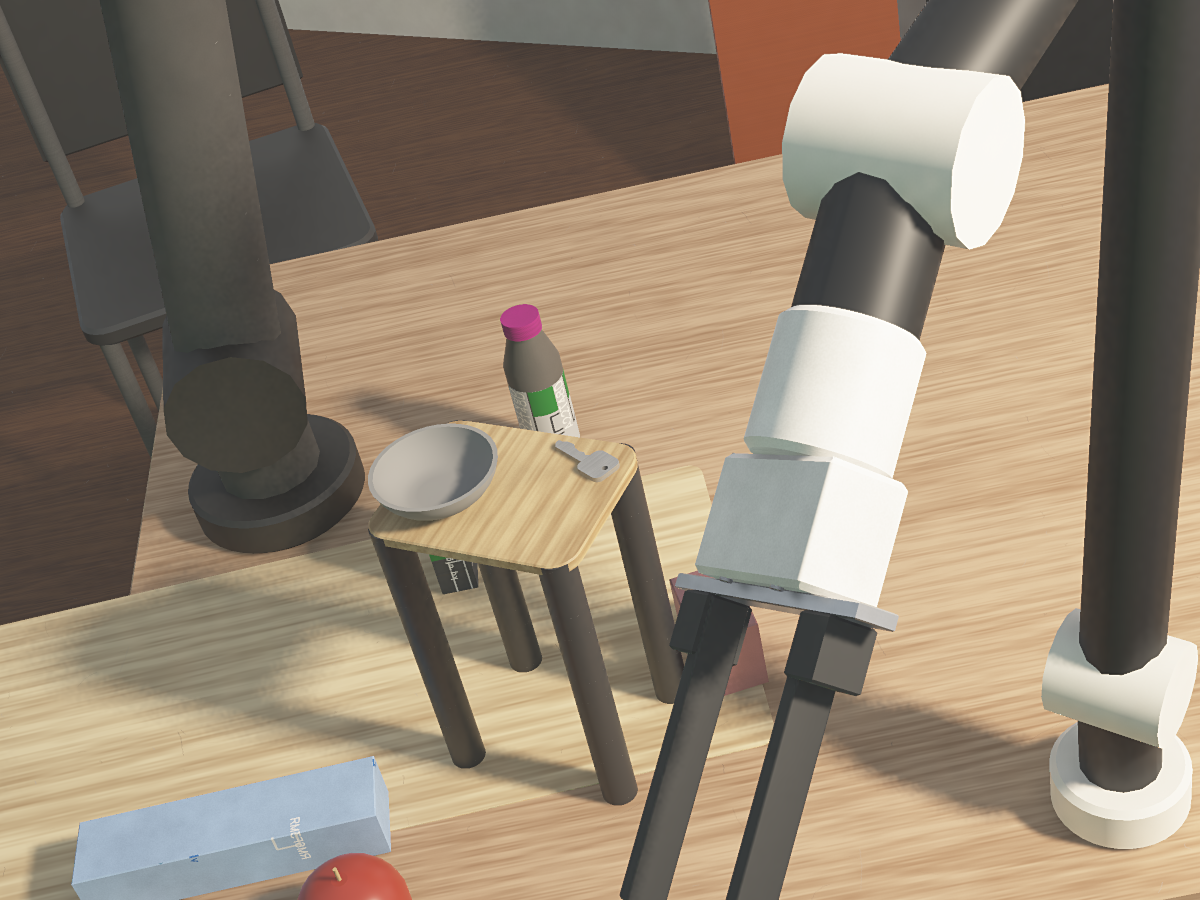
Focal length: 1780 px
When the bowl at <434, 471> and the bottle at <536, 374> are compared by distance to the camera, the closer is the bowl.
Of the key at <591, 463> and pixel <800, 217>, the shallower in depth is the key at <591, 463>.
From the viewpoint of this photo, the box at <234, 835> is 1.141 m away.
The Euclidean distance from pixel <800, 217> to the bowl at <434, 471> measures 0.652 m.
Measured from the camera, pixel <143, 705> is 1.305 m away.
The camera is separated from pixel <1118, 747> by 1.019 m.
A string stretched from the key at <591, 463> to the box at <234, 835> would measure 0.337 m.
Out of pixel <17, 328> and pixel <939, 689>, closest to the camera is pixel <939, 689>.
